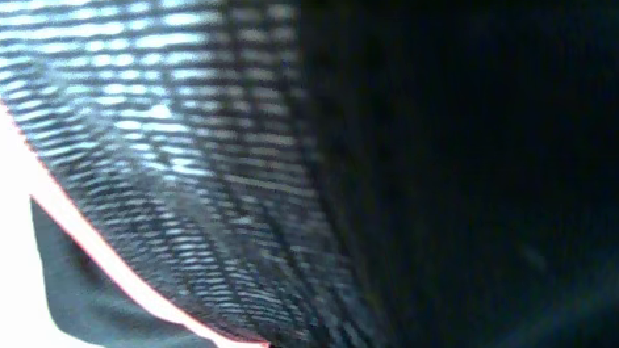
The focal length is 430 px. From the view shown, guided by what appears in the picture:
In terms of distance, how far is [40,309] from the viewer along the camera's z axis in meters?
0.194

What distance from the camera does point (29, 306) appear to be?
0.192 metres

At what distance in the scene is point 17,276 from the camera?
0.607 ft

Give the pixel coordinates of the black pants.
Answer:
(511, 159)

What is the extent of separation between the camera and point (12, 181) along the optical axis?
16.6cm

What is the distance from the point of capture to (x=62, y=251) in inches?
6.81
